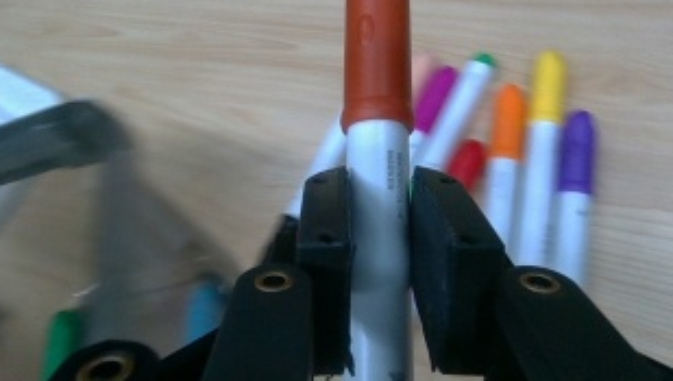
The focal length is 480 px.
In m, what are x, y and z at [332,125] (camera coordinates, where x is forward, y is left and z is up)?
(0.296, 0.003, 0.041)

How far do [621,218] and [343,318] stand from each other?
0.648 ft

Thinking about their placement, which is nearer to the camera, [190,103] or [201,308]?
[201,308]

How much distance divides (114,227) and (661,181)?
0.238m

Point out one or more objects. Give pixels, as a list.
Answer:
- orange-red cap [375, 48]

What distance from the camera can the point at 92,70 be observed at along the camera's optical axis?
0.394 metres

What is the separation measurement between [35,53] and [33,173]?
0.952ft

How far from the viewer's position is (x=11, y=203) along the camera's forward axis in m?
0.358

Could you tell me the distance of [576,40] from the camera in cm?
26.8

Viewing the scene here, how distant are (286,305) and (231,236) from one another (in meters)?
0.226

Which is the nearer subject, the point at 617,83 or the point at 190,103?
the point at 617,83

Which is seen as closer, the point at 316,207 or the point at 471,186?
the point at 316,207

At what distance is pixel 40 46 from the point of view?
43.3cm

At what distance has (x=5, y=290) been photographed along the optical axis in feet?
1.066

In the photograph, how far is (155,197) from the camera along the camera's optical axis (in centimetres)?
31.7

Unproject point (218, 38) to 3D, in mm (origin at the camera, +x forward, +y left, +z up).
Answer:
(362, 90, 117)

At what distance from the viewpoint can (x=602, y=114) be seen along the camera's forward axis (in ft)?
0.809

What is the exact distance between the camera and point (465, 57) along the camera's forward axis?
0.286 m
